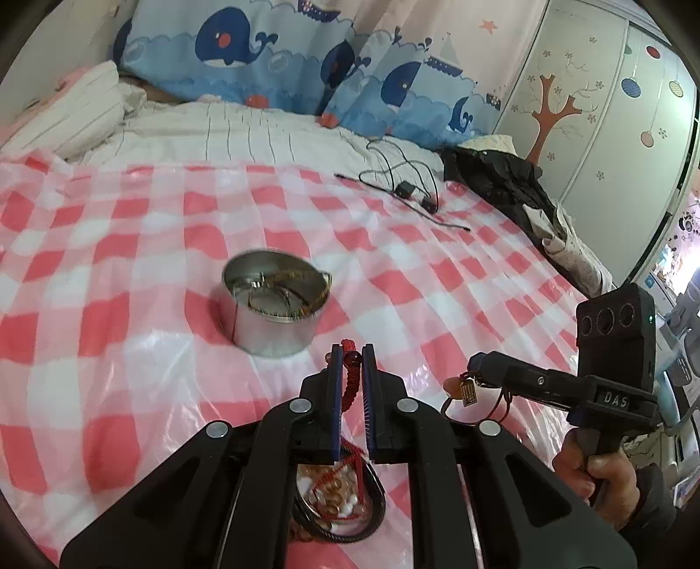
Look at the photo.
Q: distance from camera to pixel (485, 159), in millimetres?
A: ~734 millimetres
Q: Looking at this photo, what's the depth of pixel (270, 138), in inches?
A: ~24 inches
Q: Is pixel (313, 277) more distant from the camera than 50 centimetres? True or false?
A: false
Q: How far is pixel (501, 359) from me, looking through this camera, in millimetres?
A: ~136 millimetres
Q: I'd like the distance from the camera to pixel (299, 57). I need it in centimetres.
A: ~72 centimetres
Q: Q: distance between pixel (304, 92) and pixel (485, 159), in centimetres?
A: ~70 centimetres
